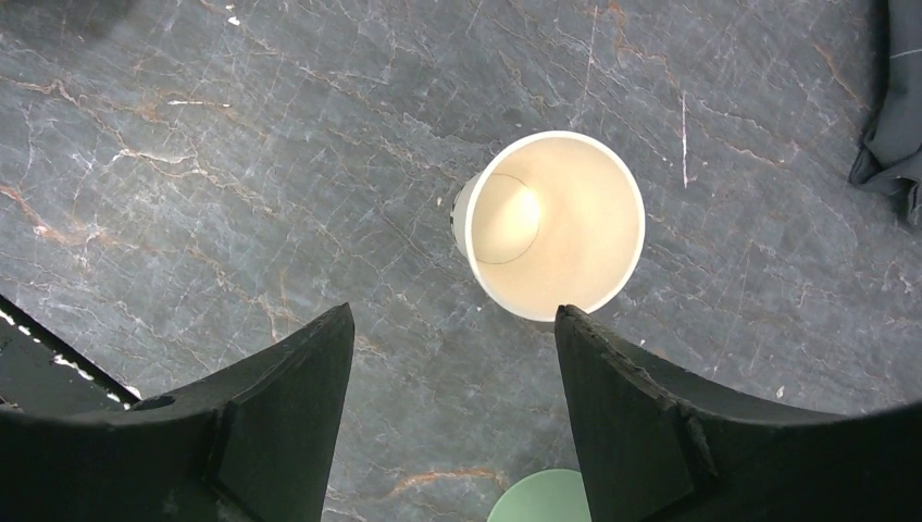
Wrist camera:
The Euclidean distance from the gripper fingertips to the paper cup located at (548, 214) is 7.3 inches.
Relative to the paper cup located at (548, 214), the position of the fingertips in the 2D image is lower.
